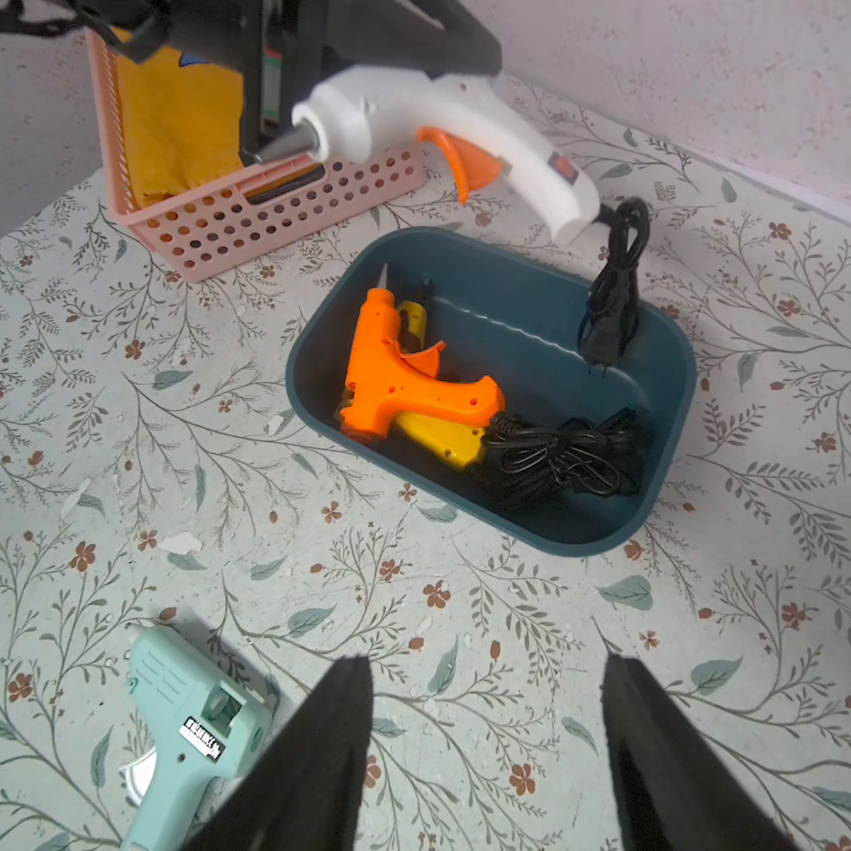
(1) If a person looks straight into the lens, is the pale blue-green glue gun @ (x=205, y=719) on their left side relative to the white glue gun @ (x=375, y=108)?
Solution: No
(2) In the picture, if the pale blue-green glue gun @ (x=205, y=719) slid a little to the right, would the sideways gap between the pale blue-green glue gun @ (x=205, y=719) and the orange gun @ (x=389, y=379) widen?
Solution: No
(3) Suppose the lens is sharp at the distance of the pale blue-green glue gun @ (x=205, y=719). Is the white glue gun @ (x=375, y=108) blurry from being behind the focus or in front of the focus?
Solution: In front of the focus
